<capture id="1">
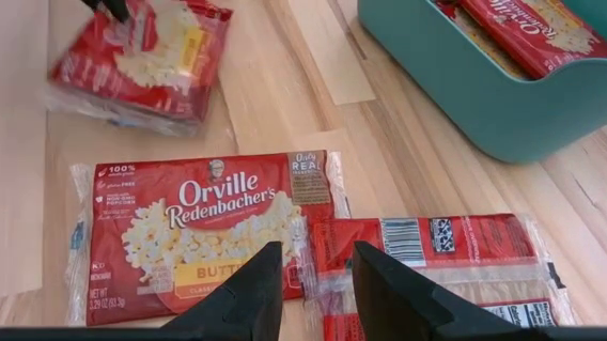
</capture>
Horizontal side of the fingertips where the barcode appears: right
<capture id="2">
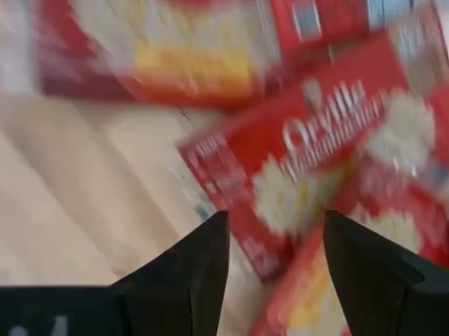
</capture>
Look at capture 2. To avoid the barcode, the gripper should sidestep left.
